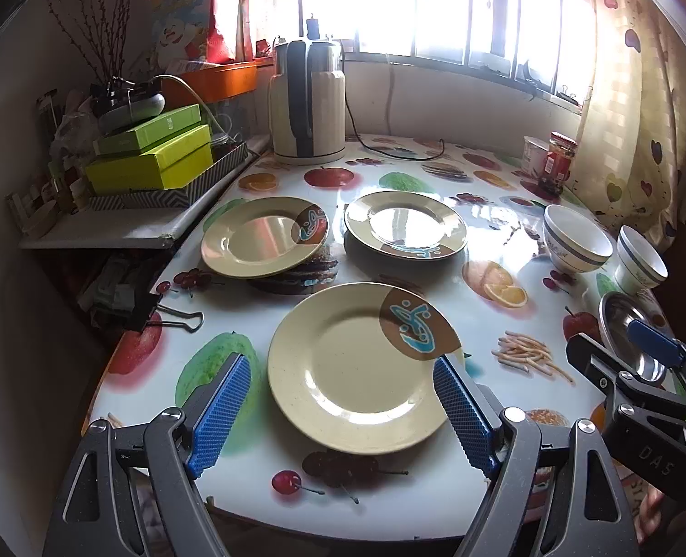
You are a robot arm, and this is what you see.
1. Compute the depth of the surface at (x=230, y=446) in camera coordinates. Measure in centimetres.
16
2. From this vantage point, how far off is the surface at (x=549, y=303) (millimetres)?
253
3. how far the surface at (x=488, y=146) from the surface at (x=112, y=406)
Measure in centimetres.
91
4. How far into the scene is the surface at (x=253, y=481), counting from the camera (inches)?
6
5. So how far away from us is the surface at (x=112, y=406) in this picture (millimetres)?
163
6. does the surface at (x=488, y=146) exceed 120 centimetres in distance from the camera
no
